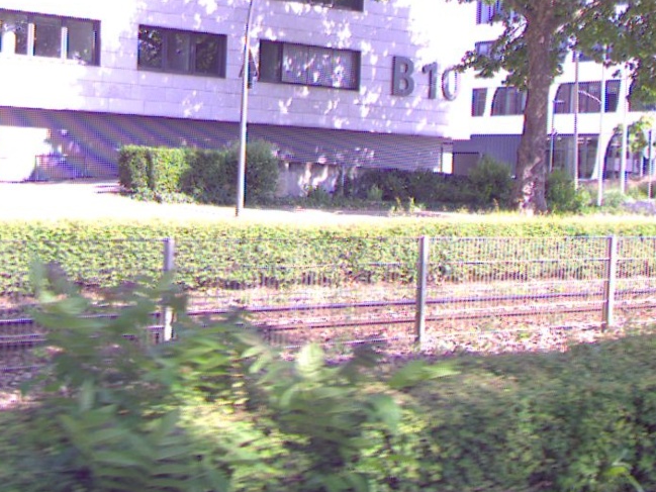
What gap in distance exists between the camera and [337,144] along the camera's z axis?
144 ft

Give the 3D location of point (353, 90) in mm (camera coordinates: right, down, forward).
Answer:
(946, -6444, 43349)

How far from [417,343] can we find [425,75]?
38129 mm

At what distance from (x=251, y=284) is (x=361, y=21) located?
3320 cm

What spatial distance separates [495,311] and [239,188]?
65.2 ft

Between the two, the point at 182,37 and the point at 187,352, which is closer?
the point at 187,352

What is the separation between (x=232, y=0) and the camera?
3916cm

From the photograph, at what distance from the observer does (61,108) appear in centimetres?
3552

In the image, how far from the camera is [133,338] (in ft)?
8.50

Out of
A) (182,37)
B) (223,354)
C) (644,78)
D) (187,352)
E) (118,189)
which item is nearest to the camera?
(187,352)

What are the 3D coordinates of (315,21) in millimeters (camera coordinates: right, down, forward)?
(-580, -9022, 41793)

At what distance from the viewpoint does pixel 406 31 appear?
45008 mm

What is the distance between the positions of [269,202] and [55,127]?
9.94 metres

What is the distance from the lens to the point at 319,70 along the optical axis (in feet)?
140

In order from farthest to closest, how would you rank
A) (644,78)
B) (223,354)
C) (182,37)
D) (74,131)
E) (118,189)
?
(182,37)
(74,131)
(644,78)
(118,189)
(223,354)

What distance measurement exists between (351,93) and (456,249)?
3030cm

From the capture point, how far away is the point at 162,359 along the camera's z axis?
10.3 ft

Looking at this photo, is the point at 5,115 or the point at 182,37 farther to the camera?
the point at 182,37

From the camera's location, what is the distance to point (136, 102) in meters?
36.8

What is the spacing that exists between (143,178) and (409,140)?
2040 centimetres

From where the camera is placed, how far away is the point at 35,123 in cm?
3493

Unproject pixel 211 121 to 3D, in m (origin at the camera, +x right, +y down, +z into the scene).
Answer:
(-4.71, -4.81, 39.72)

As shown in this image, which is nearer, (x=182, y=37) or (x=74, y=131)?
(x=74, y=131)
